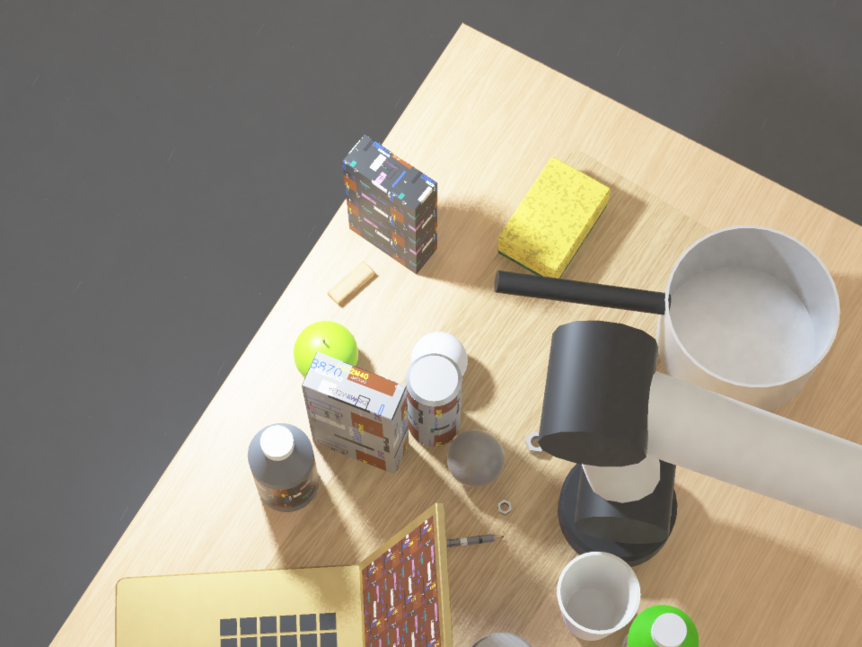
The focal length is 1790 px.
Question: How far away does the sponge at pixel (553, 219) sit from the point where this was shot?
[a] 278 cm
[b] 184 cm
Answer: b

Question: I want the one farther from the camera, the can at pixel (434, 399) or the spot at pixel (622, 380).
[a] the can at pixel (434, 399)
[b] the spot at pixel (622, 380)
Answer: a

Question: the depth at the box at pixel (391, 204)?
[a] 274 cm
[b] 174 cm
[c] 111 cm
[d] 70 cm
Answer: b

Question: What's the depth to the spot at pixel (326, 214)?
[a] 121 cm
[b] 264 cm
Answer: b

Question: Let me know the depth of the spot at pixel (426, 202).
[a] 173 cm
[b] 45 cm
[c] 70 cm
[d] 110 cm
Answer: a

